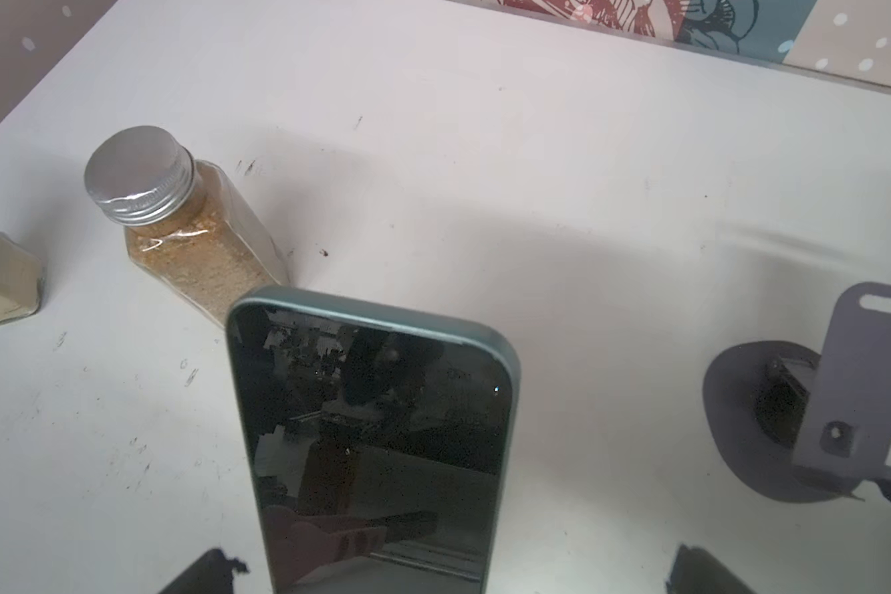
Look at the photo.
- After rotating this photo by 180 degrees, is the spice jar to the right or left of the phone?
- right
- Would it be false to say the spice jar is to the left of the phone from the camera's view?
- no
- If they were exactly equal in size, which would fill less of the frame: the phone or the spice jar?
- the spice jar
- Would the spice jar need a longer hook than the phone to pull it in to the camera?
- yes
